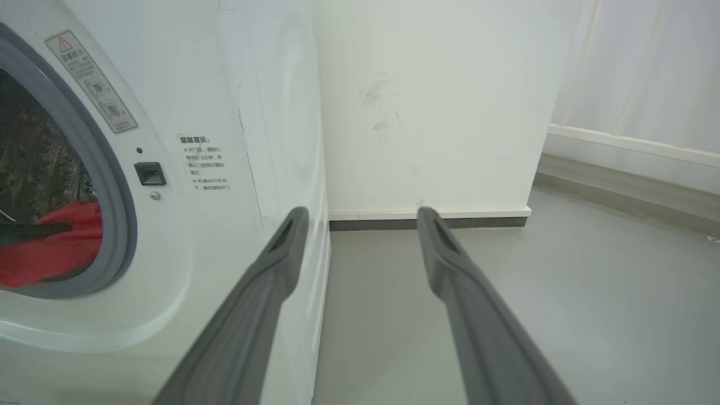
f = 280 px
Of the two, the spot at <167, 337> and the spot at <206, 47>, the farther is the spot at <167, 337>.
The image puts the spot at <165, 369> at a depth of 37.8 centimetres.
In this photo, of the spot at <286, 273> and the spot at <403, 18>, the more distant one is the spot at <403, 18>.
